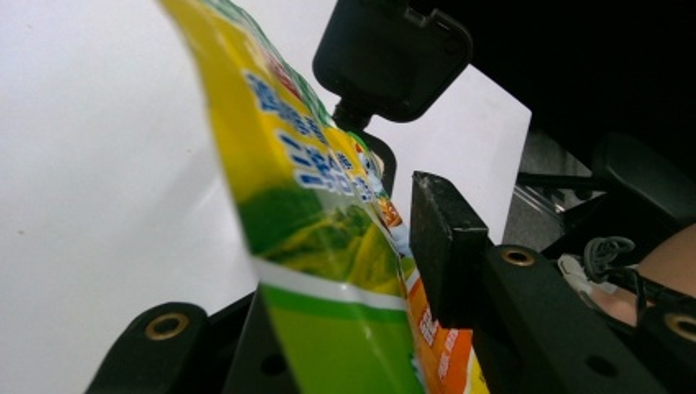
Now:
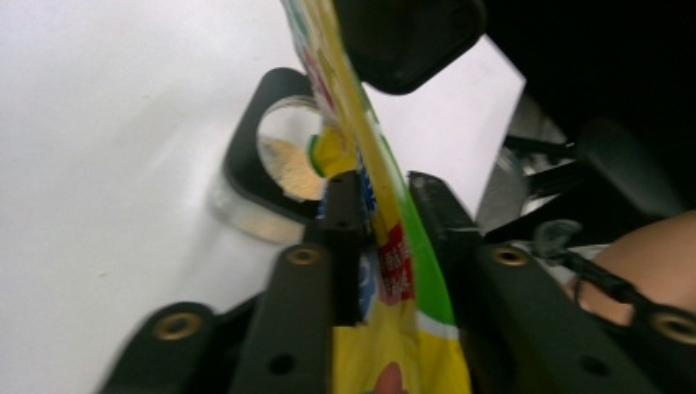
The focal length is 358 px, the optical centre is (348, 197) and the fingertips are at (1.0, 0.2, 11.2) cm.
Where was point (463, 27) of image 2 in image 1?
[454, 53]
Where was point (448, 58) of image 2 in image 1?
[446, 82]
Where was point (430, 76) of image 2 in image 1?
[434, 100]
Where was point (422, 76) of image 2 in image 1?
[427, 100]
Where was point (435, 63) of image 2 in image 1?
[436, 88]
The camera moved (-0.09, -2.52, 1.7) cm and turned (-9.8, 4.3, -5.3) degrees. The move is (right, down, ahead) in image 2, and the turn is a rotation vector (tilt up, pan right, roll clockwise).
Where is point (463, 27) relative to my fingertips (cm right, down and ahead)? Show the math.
In image 1: (454, 53)
Lens distortion: small
Without the rotation = (454, 53) rotated by (9.8, -4.3, 5.3) degrees = (450, -10)
Parallax in y = -10 - 27 = -37 px
Pixels from centre = -10 - 197 = -207 px
Depth = (focal length * move down - pixels from centre * move ahead) / parallax = (358 * (-2.52) - (-207) * 1.7) / (-37) = (-902.16 - (-351.9)) / (-37) = -550.26 / (-37) = 14.9 cm
Right of the camera: about 4.9 cm
Down from the camera: about -7.2 cm
From the fingertips = (right, down, depth) - fingertips = (4.9, -7.2, 14.9) - (1.0, 0.2, 11.2) = (3.9, -7.4, 3.7) cm
Would closing now pinch that exact spot? no
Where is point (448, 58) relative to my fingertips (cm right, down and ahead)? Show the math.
In image 1: (446, 82)
Lens distortion: small
Without the rotation = (446, 82) rotated by (9.8, -4.3, 5.3) degrees = (437, 22)
Parallax in y = 22 - 58 = -36 px
Pixels from centre = 22 - 197 = -175 px
Depth = (focal length * move down - pixels from centre * move ahead) / parallax = (358 * (-2.52) - (-175) * 1.7) / (-36) = (-902.16 - (-297.5)) / (-36) = -604.66 / (-36) = 16.8 cm
Right of the camera = (x - centre x) * depth / focal length = (448 - 348) * 16.8 / 358 = 4.7 cm
Down from the camera = (y - centre y) * depth / focal length = (58 - 197) * 16.8 / 358 = -6.5 cm
From the fingertips = (right, down, depth) - fingertips = (4.7, -6.5, 16.8) - (1.0, 0.2, 11.2) = (3.7, -6.7, 5.6) cm
Would closing now pinch that exact spot? no
